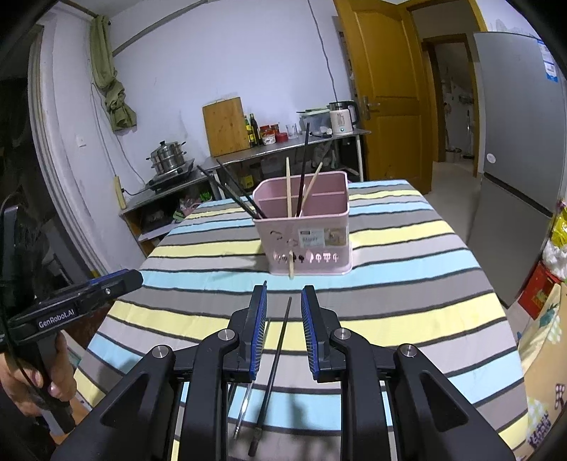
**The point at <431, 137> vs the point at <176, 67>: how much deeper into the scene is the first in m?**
0.37 meters

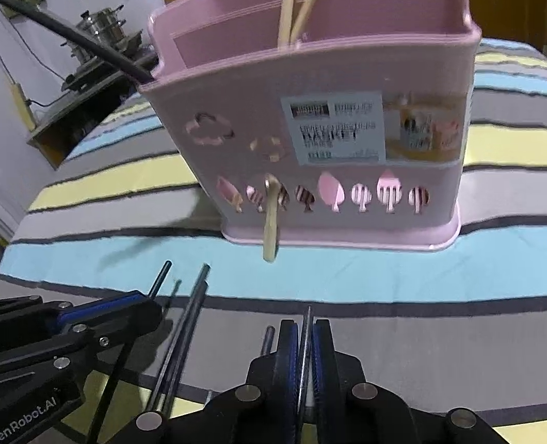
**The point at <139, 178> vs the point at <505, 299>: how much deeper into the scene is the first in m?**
0.17 meters

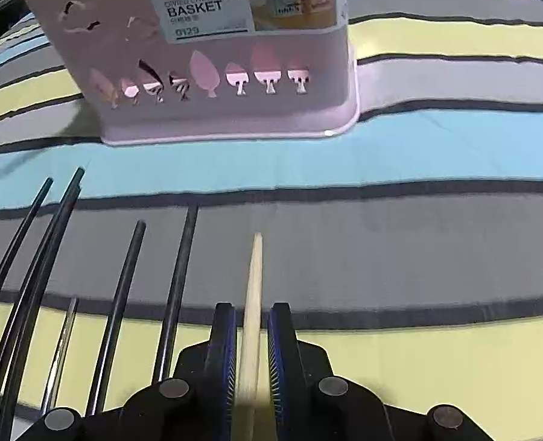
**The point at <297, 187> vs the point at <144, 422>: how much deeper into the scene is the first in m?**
0.09 meters

